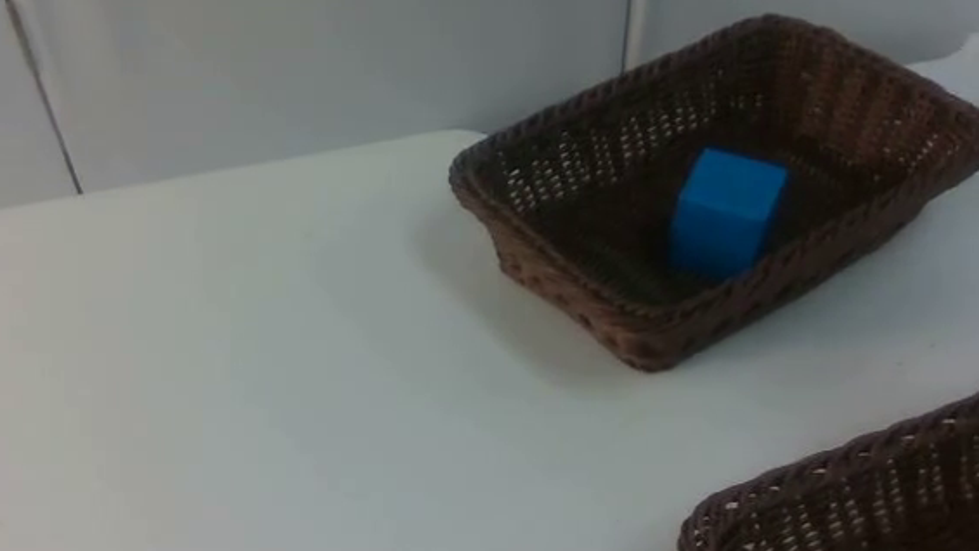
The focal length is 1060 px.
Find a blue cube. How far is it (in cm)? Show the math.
Location: (730, 193)
Edge pixels: (704, 273), (743, 157)
Apparent size = sqrt((743 - 704)^2 + (273 - 157)^2) = 122 px
Physical size: about 6.9 cm
Distance = focal length * physical size / apparent size = 1060 * 6.9 / 122 = 60.0 cm
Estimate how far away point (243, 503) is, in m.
0.552
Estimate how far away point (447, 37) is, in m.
0.723
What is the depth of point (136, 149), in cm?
72.7
